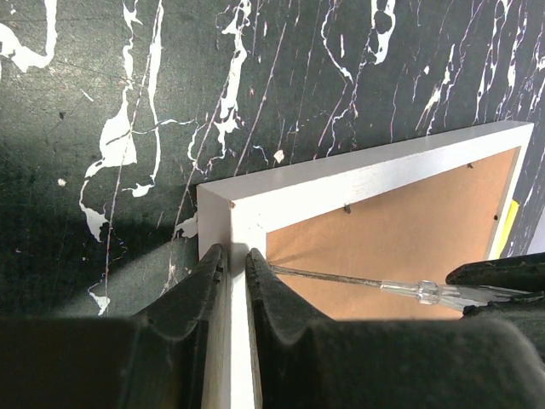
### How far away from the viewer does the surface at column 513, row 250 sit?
56.4 centimetres

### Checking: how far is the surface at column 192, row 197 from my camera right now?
15.3 centimetres

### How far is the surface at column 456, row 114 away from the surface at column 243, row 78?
21.4 centimetres

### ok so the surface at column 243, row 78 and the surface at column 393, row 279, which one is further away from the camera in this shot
the surface at column 393, row 279

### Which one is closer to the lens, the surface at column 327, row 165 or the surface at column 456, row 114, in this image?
the surface at column 327, row 165

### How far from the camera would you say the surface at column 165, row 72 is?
12.9 centimetres

